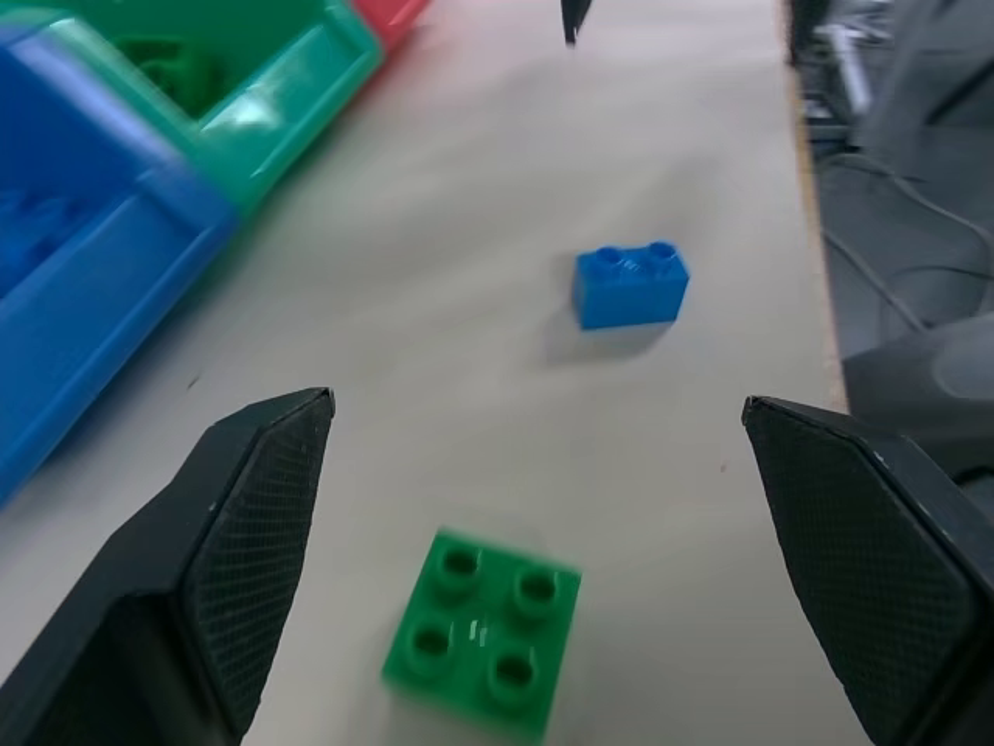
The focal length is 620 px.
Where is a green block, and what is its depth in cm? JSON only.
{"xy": [477, 648], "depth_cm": 11.5}
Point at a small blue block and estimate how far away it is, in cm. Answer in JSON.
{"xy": [623, 286], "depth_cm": 18.5}
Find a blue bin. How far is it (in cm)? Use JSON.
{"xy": [112, 226], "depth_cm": 15.8}
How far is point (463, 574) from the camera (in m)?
0.126
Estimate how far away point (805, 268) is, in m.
0.216
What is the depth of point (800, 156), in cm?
26.1
